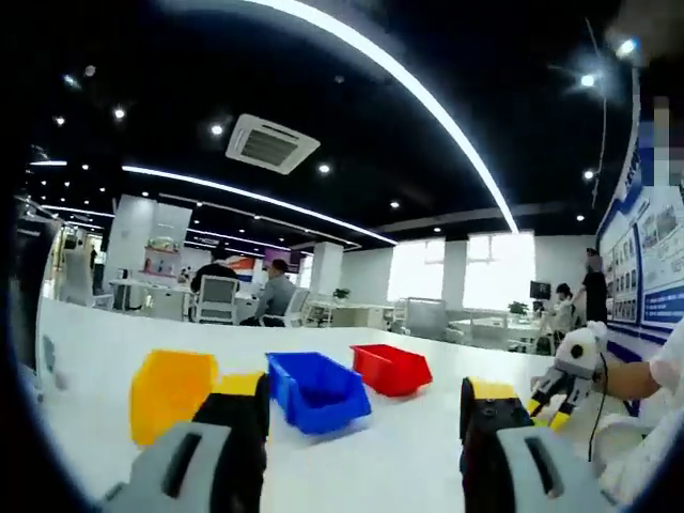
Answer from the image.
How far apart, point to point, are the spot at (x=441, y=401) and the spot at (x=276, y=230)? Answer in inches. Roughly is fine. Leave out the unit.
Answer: 233
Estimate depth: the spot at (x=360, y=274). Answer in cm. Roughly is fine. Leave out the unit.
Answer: 627
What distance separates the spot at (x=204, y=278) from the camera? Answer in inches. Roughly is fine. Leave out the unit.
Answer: 81
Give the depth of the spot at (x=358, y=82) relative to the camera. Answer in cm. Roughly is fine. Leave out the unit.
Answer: 150
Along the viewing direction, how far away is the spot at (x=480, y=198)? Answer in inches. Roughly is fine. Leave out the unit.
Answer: 134
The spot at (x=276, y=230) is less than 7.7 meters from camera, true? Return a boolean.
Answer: True
